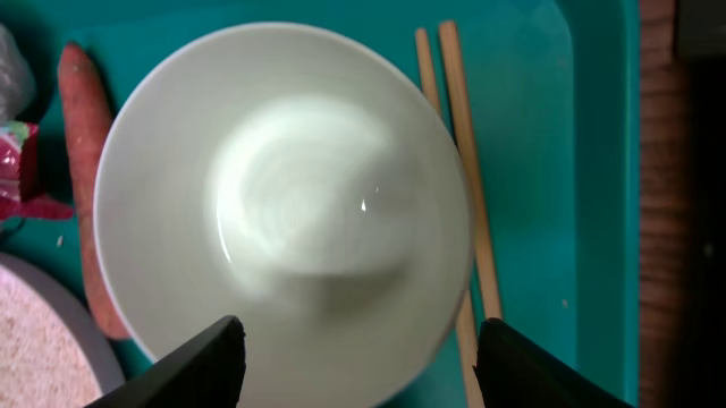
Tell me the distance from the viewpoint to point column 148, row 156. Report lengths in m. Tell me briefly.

From the viewpoint of this photo, point column 148, row 156 is 0.125 m away.

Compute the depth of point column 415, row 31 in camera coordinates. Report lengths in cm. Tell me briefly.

Point column 415, row 31 is at a depth of 14.4 cm.

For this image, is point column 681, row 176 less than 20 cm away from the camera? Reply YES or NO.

YES.

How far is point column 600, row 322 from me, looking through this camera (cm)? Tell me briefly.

The camera sees point column 600, row 322 at a depth of 13.4 cm.

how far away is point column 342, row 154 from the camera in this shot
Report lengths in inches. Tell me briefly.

The camera sees point column 342, row 154 at a depth of 5.6 in.

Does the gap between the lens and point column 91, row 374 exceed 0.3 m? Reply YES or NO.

NO.

